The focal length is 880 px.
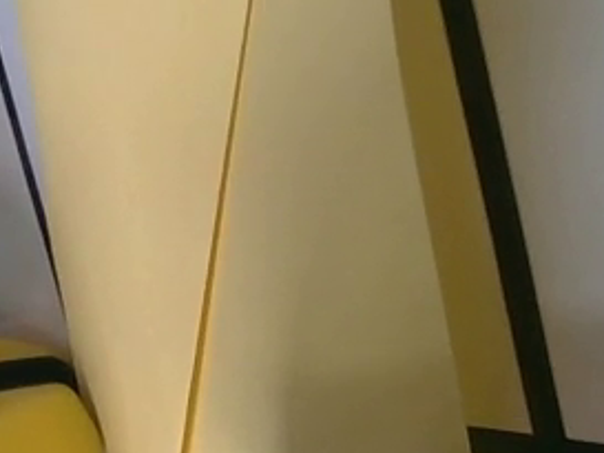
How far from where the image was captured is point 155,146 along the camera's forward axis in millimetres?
123

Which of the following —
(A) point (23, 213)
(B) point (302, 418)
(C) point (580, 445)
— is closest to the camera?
(C) point (580, 445)

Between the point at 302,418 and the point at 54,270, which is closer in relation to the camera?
the point at 302,418

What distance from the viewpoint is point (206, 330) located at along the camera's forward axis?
12.4 cm

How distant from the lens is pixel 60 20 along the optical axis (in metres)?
0.132

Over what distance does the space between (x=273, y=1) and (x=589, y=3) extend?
0.039m

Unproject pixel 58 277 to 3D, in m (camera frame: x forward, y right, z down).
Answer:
(0.158, -0.044, 0.009)

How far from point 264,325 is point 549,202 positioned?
0.152 ft

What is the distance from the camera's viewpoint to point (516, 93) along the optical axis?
79 millimetres

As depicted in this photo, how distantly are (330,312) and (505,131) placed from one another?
0.034m

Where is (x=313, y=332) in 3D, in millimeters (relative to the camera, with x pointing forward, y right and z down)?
(107, 1, 13)

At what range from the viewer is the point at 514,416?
89 millimetres

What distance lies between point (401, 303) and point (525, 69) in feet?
0.100

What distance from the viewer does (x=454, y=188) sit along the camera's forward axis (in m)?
0.087

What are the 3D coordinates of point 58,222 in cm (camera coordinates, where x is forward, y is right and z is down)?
(15.1, -4.2, -0.1)

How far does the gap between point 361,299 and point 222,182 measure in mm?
26

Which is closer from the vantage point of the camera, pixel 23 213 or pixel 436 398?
pixel 436 398

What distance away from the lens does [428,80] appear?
8.6 cm

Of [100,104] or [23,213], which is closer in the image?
[100,104]

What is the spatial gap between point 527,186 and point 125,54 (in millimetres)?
65

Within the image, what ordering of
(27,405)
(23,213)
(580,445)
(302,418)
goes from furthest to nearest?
(23,213)
(27,405)
(302,418)
(580,445)

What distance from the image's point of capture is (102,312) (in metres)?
0.146

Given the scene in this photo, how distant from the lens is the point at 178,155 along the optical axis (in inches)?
4.69
